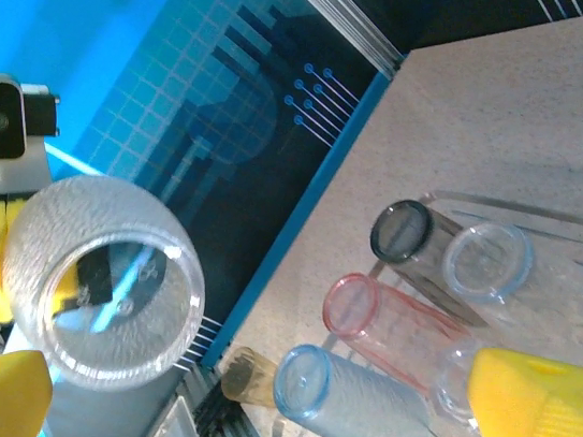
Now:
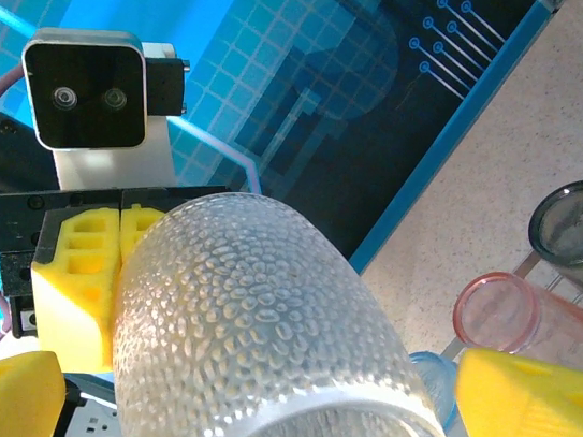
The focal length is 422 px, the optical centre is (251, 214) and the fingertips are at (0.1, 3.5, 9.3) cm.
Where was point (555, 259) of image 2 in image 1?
[388, 258]
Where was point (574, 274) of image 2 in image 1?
[401, 268]
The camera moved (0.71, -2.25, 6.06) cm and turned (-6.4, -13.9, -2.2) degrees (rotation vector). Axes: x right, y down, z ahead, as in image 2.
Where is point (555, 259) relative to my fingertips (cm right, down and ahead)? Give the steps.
In image 1: (388, 258)
Lens distortion: too large to triangulate
Depth ~ 26.6 cm
Right of the camera ~ 19.4 cm
Down from the camera ~ 2.8 cm
From the fingertips = (right, down, depth) - fingertips = (19.4, 2.8, 26.6) - (0.1, 3.5, 9.3) = (19.3, -0.7, 17.3) cm
Between the fingers? no
